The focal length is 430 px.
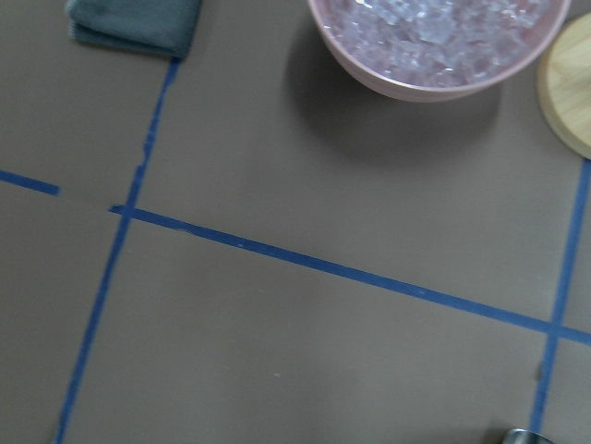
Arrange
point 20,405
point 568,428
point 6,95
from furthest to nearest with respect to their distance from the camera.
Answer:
point 6,95 > point 20,405 > point 568,428

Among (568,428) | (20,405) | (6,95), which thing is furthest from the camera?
(6,95)

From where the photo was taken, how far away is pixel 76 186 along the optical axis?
415 millimetres

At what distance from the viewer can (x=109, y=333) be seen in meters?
0.40

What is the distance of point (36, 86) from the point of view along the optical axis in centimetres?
42.9

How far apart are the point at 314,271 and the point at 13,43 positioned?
386 mm

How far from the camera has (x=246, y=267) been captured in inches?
15.60

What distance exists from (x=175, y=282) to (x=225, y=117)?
16.4 cm

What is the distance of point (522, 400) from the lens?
0.37m

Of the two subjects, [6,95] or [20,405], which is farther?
[6,95]

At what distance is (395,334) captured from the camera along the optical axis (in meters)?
0.38

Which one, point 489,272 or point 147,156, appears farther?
point 147,156

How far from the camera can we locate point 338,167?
1.321ft

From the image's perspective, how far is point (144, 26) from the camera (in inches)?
16.23

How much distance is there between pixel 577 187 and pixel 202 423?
400 millimetres

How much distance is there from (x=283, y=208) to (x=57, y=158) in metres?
0.23

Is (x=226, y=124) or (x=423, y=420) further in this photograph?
(x=226, y=124)

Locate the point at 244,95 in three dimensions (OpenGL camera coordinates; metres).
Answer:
(-0.051, 0.122, -0.416)

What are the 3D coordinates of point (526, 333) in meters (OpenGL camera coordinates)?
(0.203, -0.099, -0.376)

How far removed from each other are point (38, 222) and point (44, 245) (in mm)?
24

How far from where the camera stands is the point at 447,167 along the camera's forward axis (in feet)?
1.30

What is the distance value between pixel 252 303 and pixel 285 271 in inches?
1.67

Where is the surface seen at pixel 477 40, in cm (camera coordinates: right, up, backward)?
(15.1, 15.0, -35.4)
